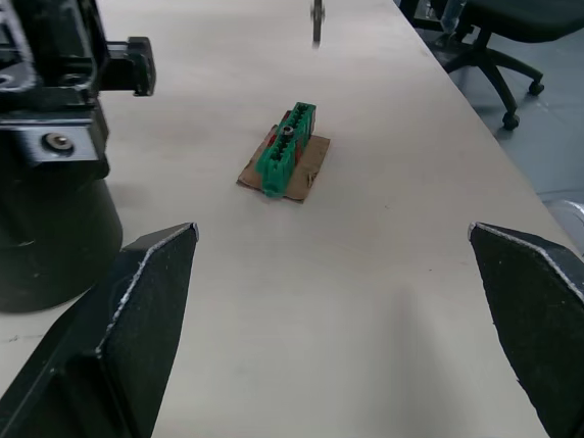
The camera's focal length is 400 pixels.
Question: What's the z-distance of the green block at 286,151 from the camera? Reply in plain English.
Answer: The z-distance from the camera to the green block at 286,151 is 148 millimetres.

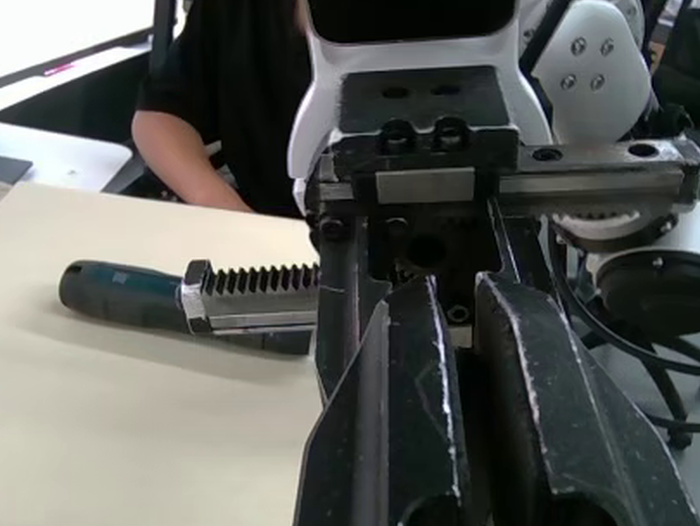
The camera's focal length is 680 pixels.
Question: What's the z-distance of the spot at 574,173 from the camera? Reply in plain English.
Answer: The z-distance from the camera to the spot at 574,173 is 128 millimetres.

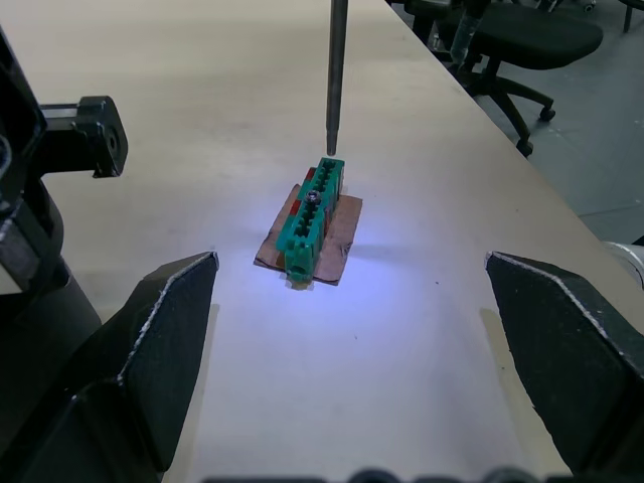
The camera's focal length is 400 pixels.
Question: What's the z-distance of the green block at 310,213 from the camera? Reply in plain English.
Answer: The z-distance from the camera to the green block at 310,213 is 123 millimetres.

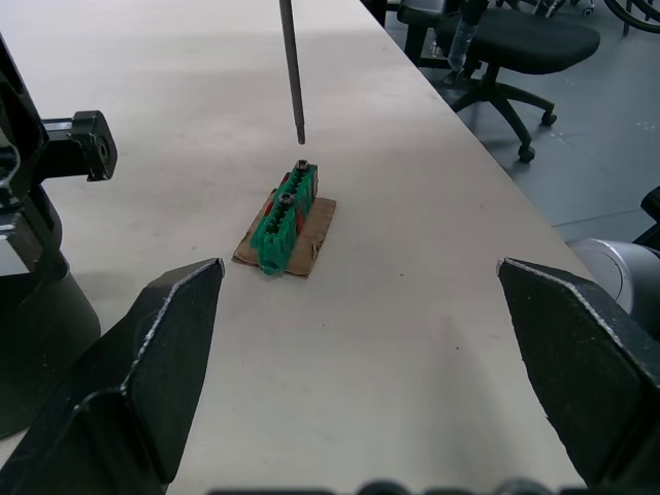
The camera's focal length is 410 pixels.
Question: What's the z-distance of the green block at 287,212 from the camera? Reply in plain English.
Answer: The z-distance from the camera to the green block at 287,212 is 135 millimetres.

